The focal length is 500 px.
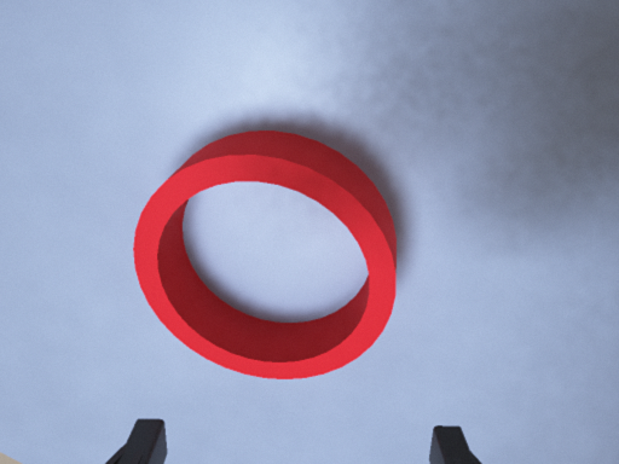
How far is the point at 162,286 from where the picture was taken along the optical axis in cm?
18.4

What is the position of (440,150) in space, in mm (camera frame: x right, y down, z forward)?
(44, -27, 167)

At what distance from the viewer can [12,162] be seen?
0.645ft

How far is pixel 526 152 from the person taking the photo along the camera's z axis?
16.3cm

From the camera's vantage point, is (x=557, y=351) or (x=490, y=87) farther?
(x=557, y=351)

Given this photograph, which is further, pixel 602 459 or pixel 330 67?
pixel 602 459

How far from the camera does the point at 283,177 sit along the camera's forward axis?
15.5 centimetres

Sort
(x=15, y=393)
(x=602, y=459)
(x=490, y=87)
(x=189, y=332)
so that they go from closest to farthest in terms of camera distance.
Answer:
(x=490, y=87), (x=189, y=332), (x=602, y=459), (x=15, y=393)

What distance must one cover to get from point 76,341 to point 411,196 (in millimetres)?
174

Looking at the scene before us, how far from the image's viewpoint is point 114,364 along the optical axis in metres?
0.244

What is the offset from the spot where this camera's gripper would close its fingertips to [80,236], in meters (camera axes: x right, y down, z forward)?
(-0.093, -0.049, 0.088)

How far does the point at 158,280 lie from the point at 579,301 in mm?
156

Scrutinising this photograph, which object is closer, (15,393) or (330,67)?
(330,67)

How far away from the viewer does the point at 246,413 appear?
24.7 cm

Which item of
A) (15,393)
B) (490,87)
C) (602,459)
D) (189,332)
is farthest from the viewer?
(15,393)

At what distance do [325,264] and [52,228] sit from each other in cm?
11.6

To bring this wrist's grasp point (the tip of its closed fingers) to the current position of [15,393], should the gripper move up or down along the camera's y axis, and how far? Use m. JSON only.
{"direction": "down", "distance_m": 0.036}

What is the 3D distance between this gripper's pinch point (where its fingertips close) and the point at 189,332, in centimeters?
8.5

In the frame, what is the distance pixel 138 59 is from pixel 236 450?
197 mm

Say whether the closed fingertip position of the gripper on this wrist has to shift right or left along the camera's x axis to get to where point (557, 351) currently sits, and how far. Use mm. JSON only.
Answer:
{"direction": "right", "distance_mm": 102}

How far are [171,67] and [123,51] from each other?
0.055 feet

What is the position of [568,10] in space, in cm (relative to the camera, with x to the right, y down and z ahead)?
(7.4, -6.3, 14.2)

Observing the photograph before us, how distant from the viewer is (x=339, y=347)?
18.5 cm

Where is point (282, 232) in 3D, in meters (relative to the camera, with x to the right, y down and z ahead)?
(-0.010, 0.000, 0.193)

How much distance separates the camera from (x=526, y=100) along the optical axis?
6.12 inches

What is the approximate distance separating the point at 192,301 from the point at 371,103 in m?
0.103

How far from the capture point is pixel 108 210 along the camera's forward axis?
0.201 meters
